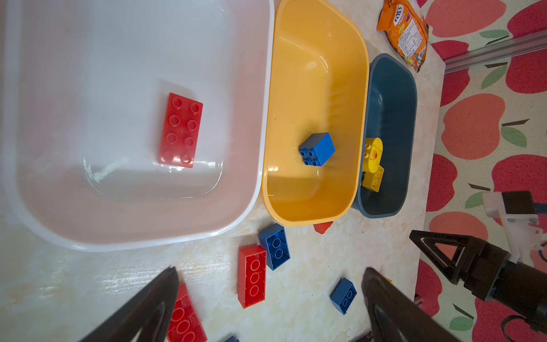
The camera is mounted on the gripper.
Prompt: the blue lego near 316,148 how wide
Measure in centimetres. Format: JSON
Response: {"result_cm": 5.1}

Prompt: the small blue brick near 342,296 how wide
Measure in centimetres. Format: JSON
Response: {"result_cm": 4.1}

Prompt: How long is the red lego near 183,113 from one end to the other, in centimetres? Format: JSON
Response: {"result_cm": 6.4}

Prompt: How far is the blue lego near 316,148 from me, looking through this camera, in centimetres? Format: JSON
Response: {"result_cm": 27.3}

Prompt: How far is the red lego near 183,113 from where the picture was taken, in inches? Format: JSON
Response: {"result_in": 7.4}

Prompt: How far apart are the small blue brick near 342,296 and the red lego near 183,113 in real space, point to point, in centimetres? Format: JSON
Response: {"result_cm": 39.2}

